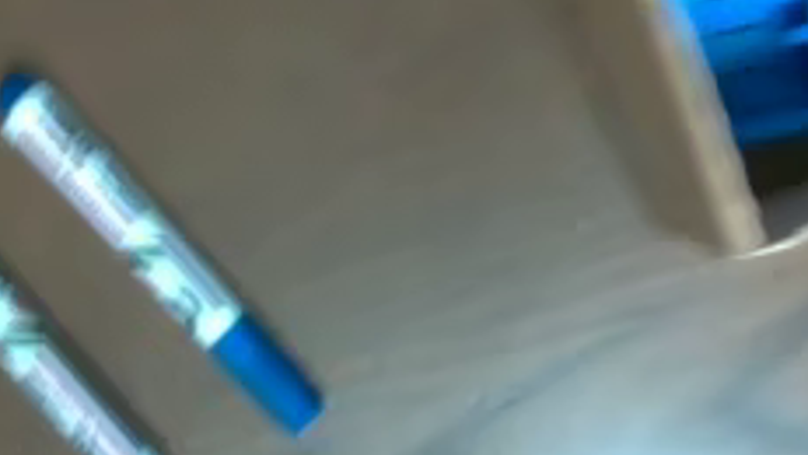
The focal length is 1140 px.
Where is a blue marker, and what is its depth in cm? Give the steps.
Pixel: (47, 131)
Edges: (3, 85), (314, 417)
Apparent size = sqrt((314 - 3)^2 + (417 - 85)^2) = 455 px
True size ≈ 13.8 cm
Distance = focal length * true size / apparent size = 1140 * 13.8 / 455 = 34.6 cm
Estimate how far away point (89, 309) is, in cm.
36.2
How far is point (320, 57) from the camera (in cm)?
34.7
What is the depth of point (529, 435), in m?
0.36
